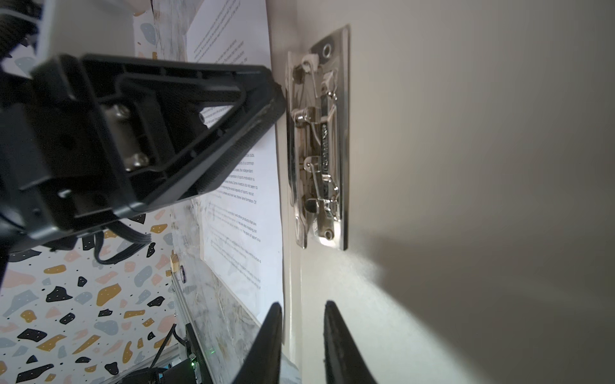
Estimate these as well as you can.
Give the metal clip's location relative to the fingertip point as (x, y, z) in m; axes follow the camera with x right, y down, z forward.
(0.008, -0.108, 0.016)
